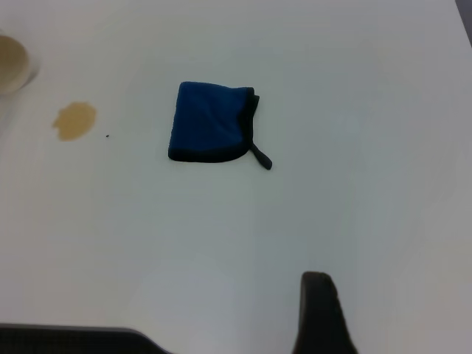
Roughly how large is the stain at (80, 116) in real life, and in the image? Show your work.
Physical size ≈ 5.6 cm
Edges: (58, 130), (94, 108)
Apparent size = √((94 − 58)² + (130 − 108)²) = 42 px
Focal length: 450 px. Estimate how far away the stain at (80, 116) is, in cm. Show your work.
Depth = focal length × physical size ÷ apparent size = 450 × 5.6 ÷ 42 = 60.0 cm
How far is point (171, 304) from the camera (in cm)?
46.9
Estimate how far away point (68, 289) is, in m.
0.48
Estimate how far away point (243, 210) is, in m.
0.53
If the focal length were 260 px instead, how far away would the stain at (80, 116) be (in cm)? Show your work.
Depth = focal length × physical size ÷ apparent size = 260 × 5.6 ÷ 42 = 34.7 cm
